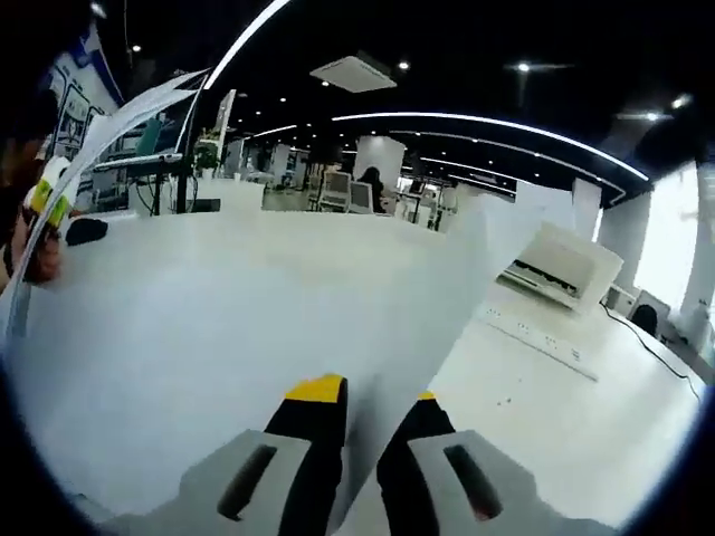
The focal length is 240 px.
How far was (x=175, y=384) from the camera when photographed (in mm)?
84

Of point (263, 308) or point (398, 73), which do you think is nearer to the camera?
point (263, 308)

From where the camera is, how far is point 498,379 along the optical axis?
0.139m

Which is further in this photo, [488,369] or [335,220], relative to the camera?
[335,220]

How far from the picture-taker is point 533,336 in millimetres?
206

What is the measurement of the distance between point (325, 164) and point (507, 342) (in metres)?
4.862

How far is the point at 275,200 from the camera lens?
447.7cm

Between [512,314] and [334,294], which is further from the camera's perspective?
[512,314]

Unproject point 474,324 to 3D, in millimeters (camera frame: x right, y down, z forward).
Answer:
(118, 55, 216)

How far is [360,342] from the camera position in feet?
0.531

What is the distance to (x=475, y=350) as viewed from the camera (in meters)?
0.173

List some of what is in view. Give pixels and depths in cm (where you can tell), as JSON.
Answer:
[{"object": "printer", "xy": [559, 268], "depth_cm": 38.2}, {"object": "white table", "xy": [582, 413]}, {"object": "lifted paper sheet", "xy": [447, 290]}]

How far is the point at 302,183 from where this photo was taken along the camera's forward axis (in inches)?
178.96

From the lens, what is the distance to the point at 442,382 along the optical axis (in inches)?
5.24

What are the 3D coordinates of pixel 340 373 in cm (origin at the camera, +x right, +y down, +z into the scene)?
(-1.1, 6.0, 12.9)

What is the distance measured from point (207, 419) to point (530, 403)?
19.6 centimetres

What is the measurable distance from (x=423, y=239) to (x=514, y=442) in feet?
1.915

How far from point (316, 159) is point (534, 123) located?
13.526 feet
